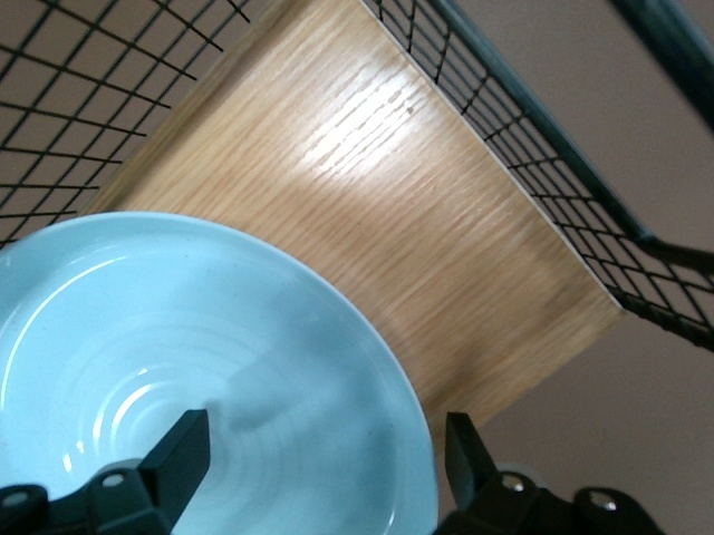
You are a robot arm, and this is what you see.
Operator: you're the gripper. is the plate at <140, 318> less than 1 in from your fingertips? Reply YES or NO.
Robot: NO.
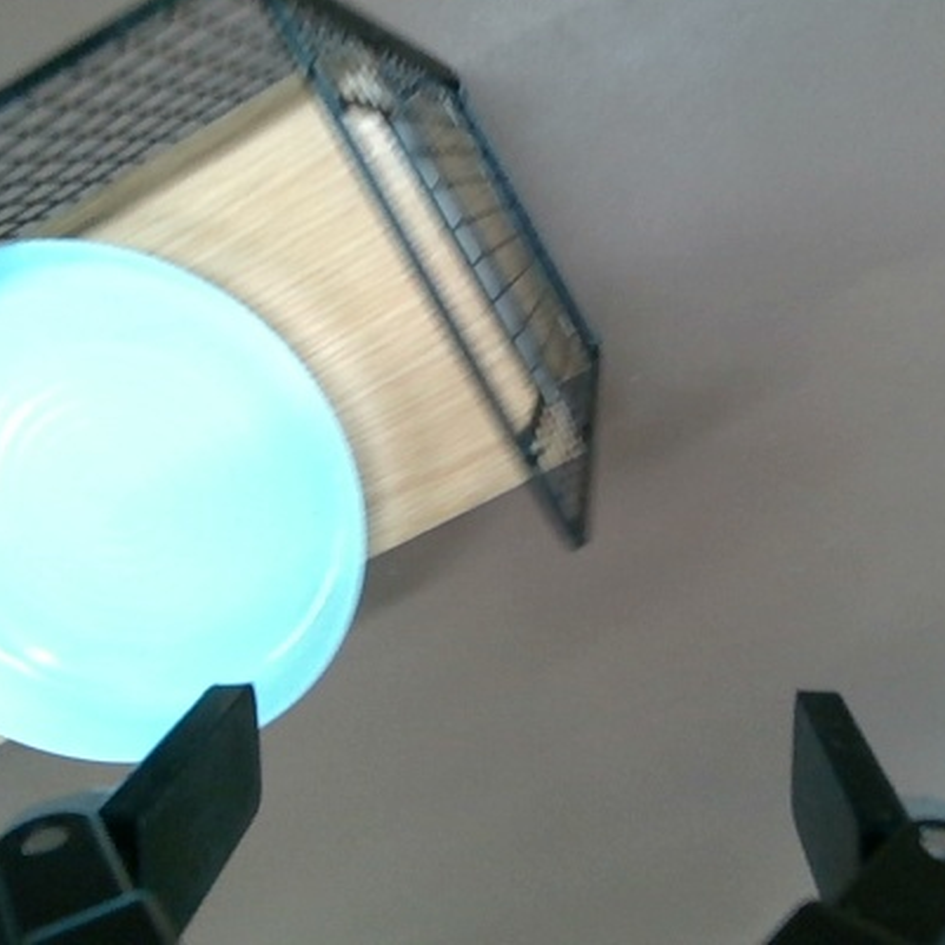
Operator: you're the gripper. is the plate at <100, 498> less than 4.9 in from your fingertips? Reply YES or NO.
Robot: NO.
